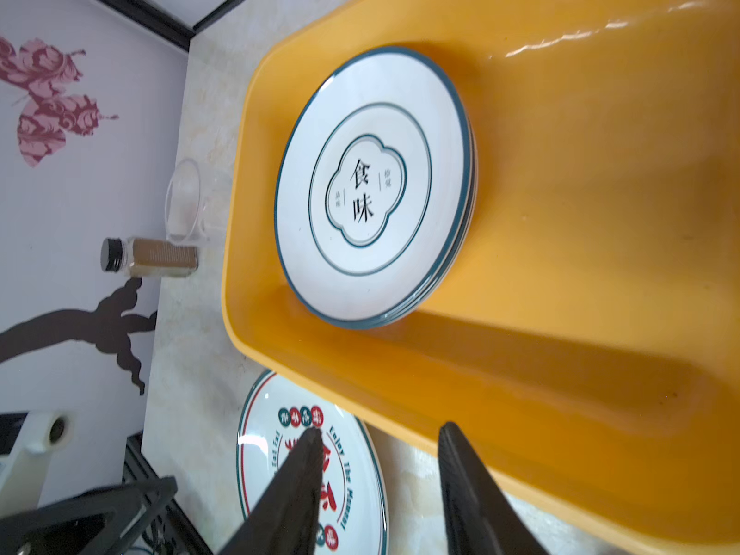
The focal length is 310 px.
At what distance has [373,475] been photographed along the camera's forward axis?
0.250m

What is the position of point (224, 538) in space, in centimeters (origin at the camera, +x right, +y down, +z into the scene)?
(-18.0, 30.3, 40.6)

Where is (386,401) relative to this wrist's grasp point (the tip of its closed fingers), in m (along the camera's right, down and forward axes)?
(0.008, 0.023, 0.093)

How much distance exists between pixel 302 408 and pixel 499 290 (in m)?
0.226

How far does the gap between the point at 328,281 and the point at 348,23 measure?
7.14 inches

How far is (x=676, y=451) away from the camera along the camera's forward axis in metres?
0.134

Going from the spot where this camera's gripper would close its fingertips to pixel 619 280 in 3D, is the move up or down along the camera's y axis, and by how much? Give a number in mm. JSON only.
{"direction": "up", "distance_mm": 45}

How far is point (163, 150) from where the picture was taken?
605 millimetres

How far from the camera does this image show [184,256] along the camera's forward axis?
47.3cm

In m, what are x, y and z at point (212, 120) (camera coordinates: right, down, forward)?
(-0.242, -0.229, 0.482)

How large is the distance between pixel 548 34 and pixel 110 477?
0.895 meters

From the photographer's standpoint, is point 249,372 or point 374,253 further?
point 249,372

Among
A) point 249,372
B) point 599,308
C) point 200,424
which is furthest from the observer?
point 200,424

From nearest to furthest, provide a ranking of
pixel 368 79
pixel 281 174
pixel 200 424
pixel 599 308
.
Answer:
pixel 599 308, pixel 368 79, pixel 281 174, pixel 200 424

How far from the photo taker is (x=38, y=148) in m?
0.486

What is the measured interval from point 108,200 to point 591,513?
0.728 metres

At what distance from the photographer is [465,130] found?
0.575ft

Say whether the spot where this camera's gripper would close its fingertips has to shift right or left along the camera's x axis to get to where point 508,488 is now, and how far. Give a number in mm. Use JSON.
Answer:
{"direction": "right", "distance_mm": 57}

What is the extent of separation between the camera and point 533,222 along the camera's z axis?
19.2cm

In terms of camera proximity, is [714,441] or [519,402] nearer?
[714,441]

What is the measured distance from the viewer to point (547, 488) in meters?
0.126

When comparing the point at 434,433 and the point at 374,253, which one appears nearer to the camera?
the point at 434,433

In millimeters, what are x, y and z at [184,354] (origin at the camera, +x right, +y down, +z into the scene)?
(-287, 111, 498)

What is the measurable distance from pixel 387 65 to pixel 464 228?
5.14 inches

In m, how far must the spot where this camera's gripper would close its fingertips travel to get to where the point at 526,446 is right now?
0.096

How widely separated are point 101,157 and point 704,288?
2.500 ft

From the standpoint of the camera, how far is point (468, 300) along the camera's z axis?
21.7 cm
